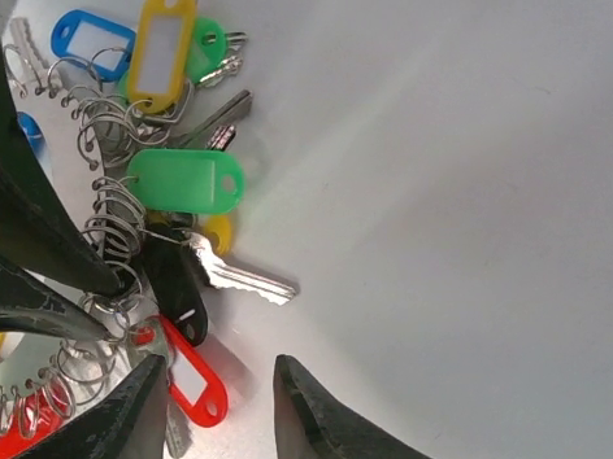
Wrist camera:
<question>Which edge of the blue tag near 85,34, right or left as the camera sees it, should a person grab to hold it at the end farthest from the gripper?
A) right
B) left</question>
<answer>B)</answer>
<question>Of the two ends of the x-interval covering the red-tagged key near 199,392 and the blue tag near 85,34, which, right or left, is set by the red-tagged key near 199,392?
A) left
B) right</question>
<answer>B)</answer>
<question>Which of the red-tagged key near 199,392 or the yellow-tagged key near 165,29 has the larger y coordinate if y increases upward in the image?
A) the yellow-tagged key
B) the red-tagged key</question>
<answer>A)</answer>
